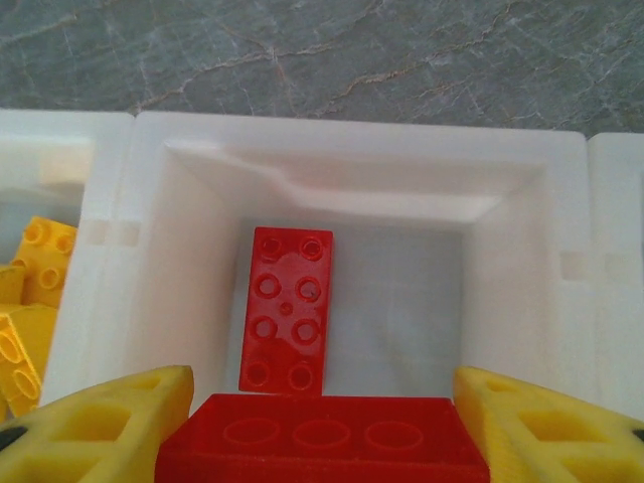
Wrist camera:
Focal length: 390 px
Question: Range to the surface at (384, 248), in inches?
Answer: roughly 6.8 inches

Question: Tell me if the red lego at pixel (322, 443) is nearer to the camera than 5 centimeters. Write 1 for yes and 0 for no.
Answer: 0

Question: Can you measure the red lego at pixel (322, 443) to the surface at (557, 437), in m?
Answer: roughly 0.039 meters

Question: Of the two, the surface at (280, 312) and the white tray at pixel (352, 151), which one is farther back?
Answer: the surface at (280, 312)

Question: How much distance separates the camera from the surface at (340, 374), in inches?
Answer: roughly 6.5 inches

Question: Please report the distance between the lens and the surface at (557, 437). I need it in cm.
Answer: roughly 6.1 centimeters

